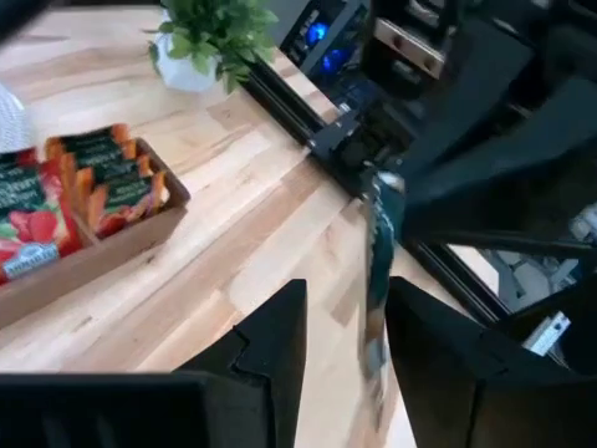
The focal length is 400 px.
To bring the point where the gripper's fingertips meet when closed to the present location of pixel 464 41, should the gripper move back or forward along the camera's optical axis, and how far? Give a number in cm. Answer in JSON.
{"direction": "forward", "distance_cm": 3.4}

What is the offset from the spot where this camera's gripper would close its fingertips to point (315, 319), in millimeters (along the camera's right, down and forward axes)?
(4, 81, 318)

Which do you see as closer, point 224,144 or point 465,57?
point 465,57

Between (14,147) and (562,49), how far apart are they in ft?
1.236

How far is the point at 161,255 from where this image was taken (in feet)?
1.194

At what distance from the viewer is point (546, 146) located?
122 millimetres

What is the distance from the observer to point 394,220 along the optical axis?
4.17 inches

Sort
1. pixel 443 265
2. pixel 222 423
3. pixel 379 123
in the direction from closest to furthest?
pixel 222 423 < pixel 379 123 < pixel 443 265

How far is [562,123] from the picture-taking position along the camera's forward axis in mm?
122

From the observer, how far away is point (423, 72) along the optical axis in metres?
0.184

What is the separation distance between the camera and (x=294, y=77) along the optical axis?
71.4cm

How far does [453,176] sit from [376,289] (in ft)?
0.150

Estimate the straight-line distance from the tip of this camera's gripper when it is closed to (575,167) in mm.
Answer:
85

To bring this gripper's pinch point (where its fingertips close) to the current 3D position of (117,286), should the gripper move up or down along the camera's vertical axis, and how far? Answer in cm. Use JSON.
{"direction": "down", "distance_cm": 3.0}

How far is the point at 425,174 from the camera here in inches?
4.84

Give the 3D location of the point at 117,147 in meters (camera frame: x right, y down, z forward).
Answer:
(-0.140, -0.059, 0.316)

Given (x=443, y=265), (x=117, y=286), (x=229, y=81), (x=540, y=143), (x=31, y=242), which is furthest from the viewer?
(x=443, y=265)

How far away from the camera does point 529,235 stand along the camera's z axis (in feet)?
0.481

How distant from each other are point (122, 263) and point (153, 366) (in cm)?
8.8

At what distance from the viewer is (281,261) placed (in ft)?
1.467

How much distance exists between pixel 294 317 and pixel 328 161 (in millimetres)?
523

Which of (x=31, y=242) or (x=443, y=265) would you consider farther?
(x=443, y=265)

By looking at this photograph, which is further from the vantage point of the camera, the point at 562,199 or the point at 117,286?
the point at 117,286

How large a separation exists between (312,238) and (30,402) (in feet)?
1.541

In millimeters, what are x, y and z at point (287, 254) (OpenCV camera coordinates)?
(-12, 35, 461)

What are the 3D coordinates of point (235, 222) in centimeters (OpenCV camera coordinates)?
(-6.8, -0.2, 44.0)

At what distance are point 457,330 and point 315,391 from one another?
13.11 inches
